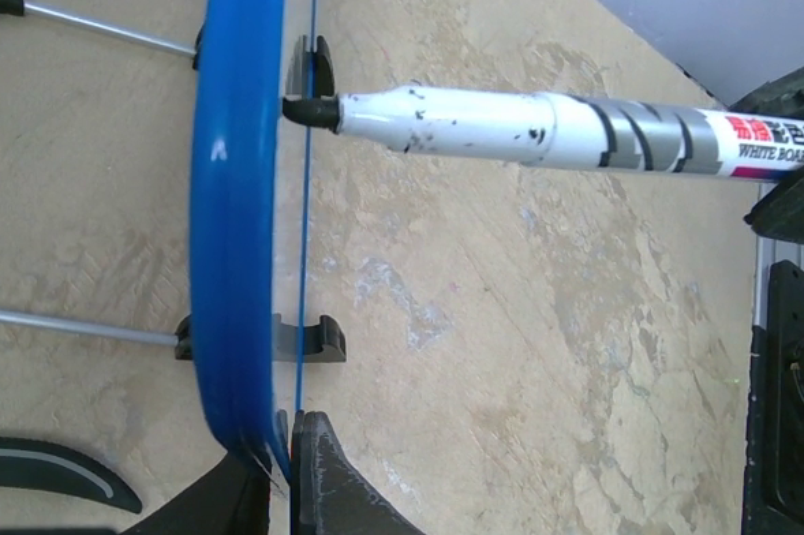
how much left or right till im lined up with the marker
Round it.

Looks like 4 cm right.

